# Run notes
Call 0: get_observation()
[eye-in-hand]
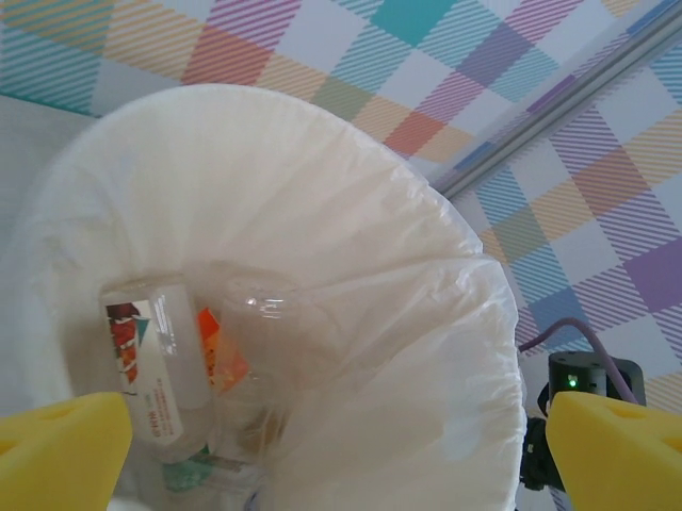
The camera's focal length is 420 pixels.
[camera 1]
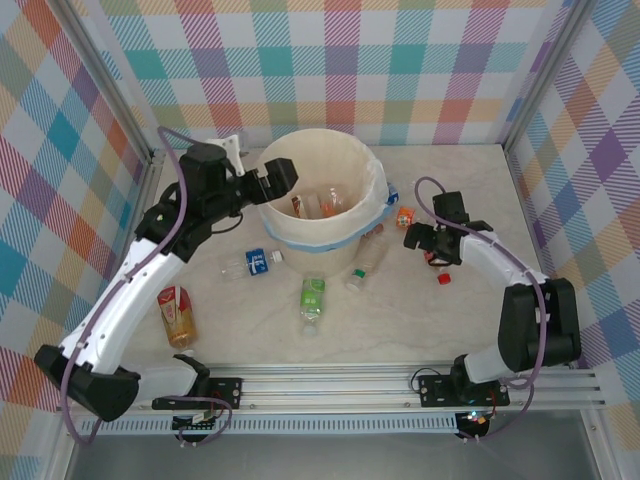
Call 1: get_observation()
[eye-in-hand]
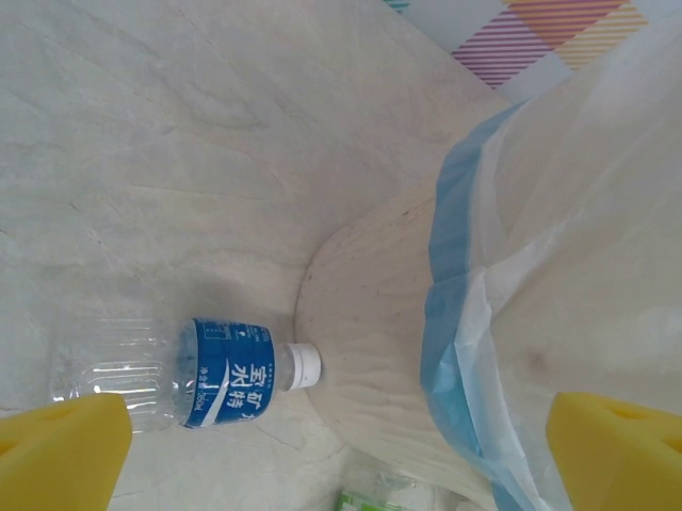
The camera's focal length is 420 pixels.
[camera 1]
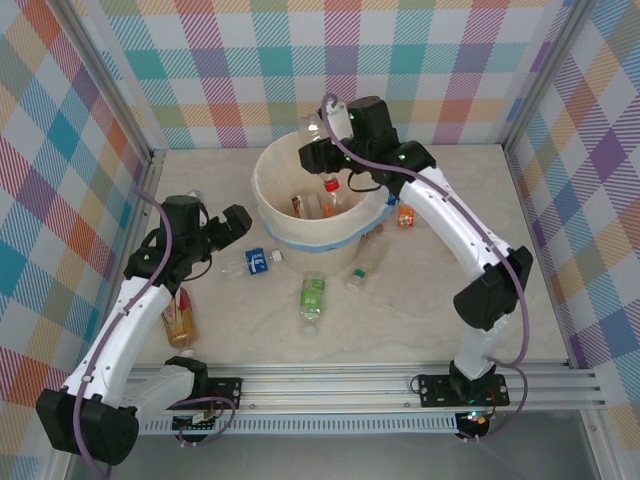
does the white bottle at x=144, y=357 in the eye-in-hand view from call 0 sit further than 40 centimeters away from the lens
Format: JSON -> {"value": false}
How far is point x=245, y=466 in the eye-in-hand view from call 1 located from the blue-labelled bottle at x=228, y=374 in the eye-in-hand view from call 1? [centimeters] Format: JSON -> {"value_cm": 9.7}
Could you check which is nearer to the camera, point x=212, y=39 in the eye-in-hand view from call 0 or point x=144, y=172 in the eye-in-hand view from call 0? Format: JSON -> {"value": "point x=144, y=172 in the eye-in-hand view from call 0"}
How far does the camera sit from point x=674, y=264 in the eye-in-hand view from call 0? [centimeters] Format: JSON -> {"value_cm": 62.2}
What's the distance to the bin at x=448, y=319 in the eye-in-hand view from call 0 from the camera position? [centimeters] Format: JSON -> {"value_cm": 29.5}
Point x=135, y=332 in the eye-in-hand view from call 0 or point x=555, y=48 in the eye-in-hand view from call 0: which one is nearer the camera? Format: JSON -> {"value": "point x=135, y=332 in the eye-in-hand view from call 0"}
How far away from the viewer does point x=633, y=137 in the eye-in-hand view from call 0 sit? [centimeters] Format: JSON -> {"value_cm": 67.2}
